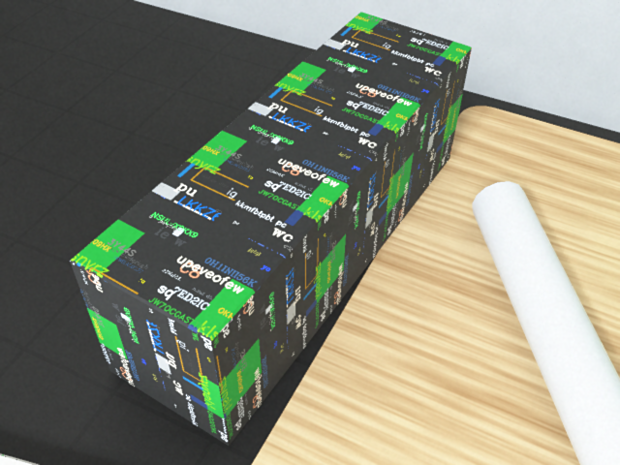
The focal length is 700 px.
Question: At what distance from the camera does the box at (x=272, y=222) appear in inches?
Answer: 9.4

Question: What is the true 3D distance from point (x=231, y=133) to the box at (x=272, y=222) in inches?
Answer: 2.0

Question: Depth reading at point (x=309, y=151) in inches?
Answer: 10.4

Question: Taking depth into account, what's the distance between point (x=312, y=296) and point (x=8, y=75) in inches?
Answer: 10.4

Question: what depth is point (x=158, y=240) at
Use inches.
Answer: 9.2

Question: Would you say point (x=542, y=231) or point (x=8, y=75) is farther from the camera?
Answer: point (x=8, y=75)

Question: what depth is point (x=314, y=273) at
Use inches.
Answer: 10.2

